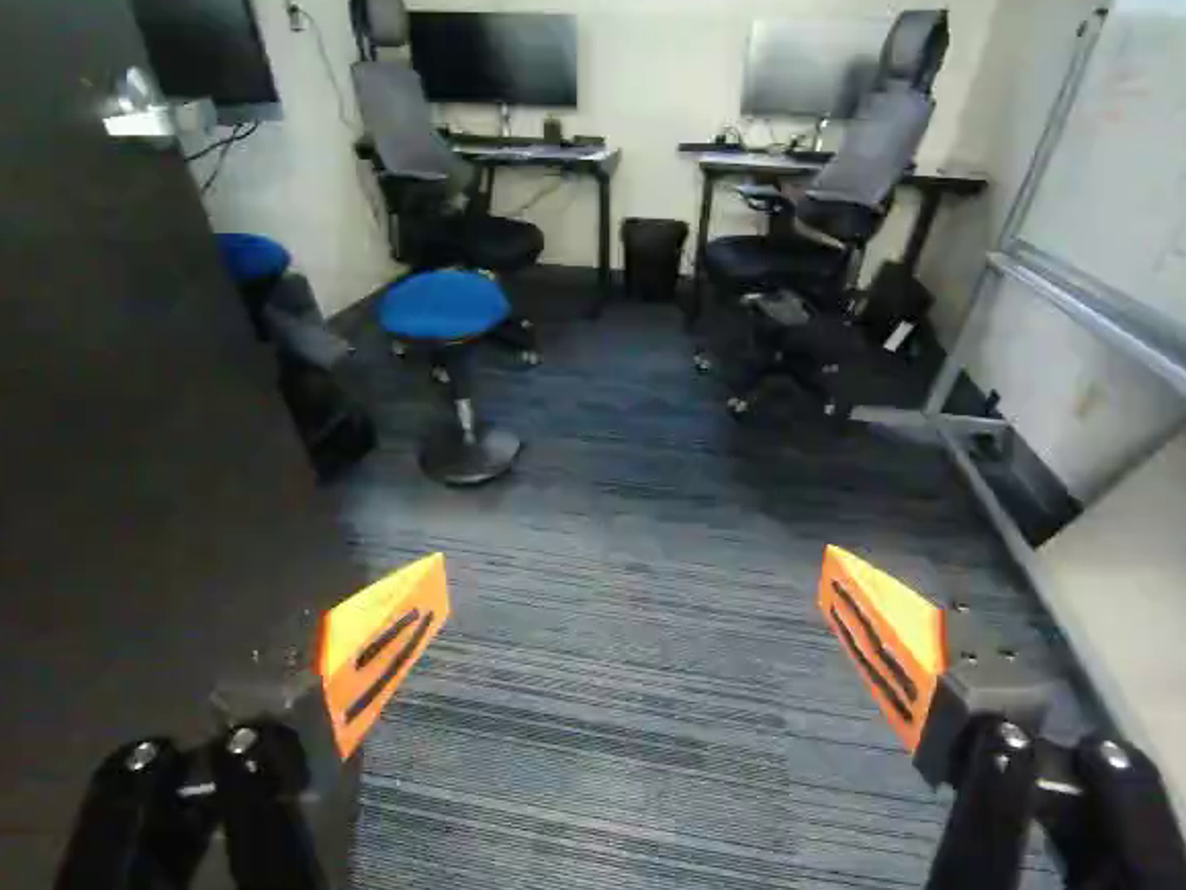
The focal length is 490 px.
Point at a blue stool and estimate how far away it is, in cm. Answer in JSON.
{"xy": [438, 312], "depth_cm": 119.5}
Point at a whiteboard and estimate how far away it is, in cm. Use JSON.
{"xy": [1148, 203], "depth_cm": 95.3}
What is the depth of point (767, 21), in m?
2.135
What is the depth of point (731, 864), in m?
0.798
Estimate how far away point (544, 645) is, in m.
1.094
